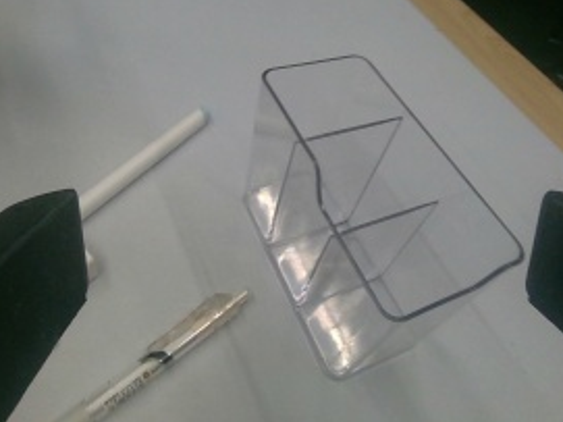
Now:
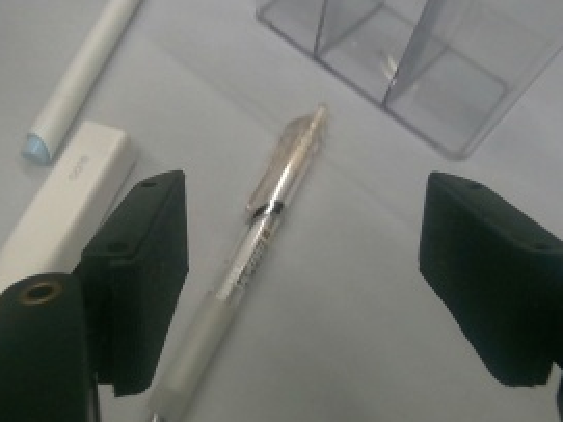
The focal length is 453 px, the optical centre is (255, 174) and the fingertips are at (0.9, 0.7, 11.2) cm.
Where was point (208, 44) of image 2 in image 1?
[196, 206]
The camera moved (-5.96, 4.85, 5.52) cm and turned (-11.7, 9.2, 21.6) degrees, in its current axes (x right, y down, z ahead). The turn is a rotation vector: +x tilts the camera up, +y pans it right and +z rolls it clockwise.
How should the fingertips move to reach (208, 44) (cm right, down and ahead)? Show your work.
In image 1: (196, 206)
Lens distortion: small
Without the rotation = (196, 206) rotated by (11.7, -9.2, -21.6) degrees = (120, 149)
Shift in y = 149 − 44 = 105 px
Pixels from centre = 149 − 174 = -25 px
Depth = (focal length × move down − pixels from centre × move ahead) / shift = (453 × 4.85 − (-25) × 5.52) / 105 = (2197.05 − (-138)) / 105 = 2335.05 / 105 = 22.2 cm
Right of the camera = (x − centre x) × depth / focal length = (208 − 255) × 22.2 / 453 = -2.3 cm
Down from the camera = (y − centre y) × depth / focal length = (44 − 174) × 22.2 / 453 = -6.4 cm
From the fingertips = (right, down, depth) − fingertips = (-2.3, -6.4, 22.2) − (0.9, 0.7, 11.2) = (-3.2, -7.1, 11.0) cm
Between the fingers? no
